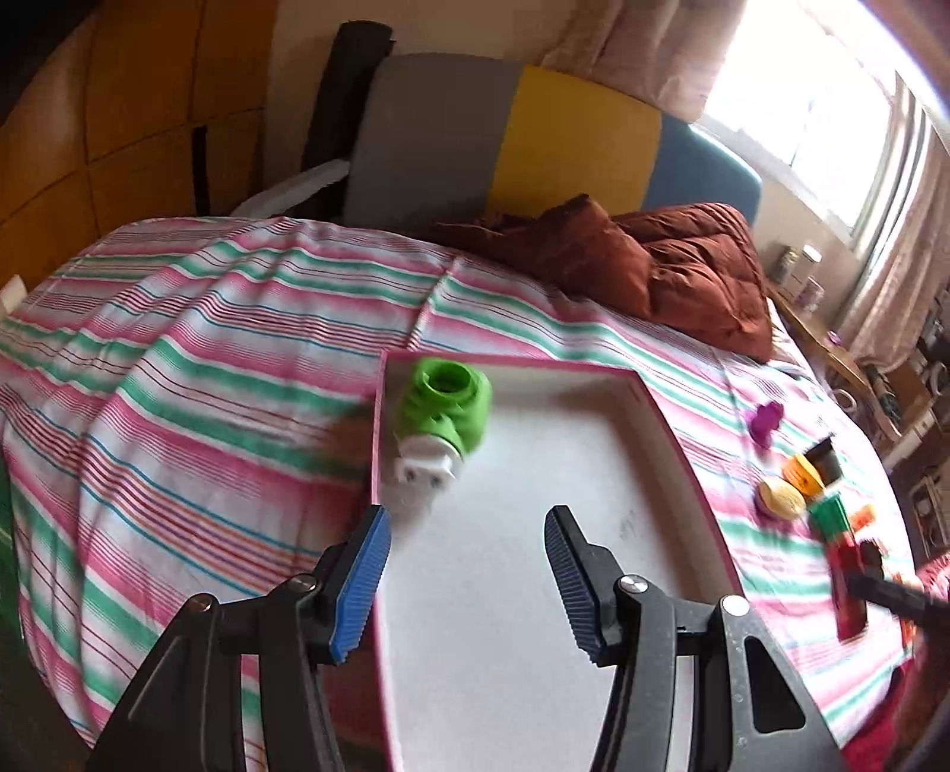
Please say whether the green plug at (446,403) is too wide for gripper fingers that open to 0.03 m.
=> Yes
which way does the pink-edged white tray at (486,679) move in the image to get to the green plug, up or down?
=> up
